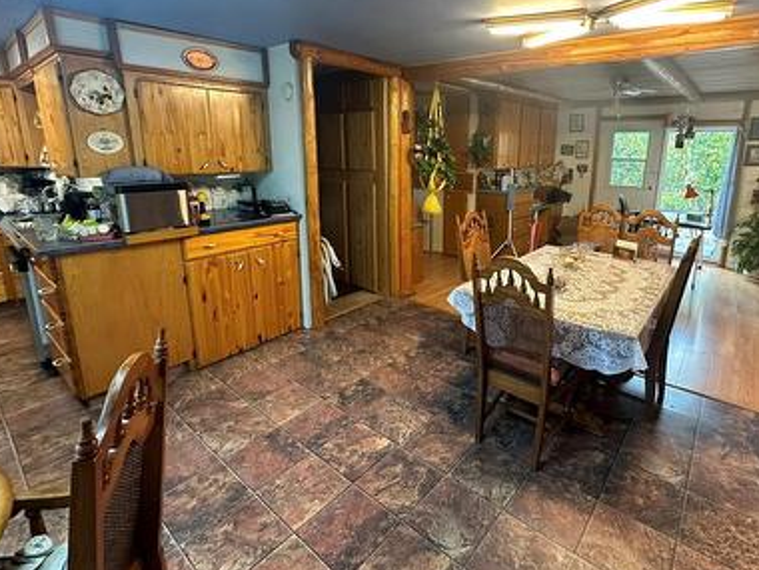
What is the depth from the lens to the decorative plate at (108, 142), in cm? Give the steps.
Edge pixels: (86, 141), (125, 144)
Physical size across the view ≈ 24.8 cm
Size in the image = √((125 − 86)² + (144 − 141)²) = 39 px
Focal length ≈ 400 px
Depth = focal length × physical size / size in the image = 400 × 24.8 / 39 = 254.4 cm
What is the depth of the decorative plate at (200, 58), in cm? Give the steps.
Edge pixels: (181, 58), (218, 60)
Physical size across the view ≈ 26.6 cm
Size in the image = √((218 − 181)² + (60 − 58)²) = 37 px
Depth = focal length × physical size / size in the image = 400 × 26.6 / 37 = 287.6 cm
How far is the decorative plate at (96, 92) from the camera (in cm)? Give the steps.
Edge pixels: (68, 92), (124, 92)
Physical size across the view ≈ 34.4 cm
Size in the image = 124 − 68 = 56 px
Depth = focal length × physical size / size in the image = 400 × 34.4 / 56 = 245.7 cm
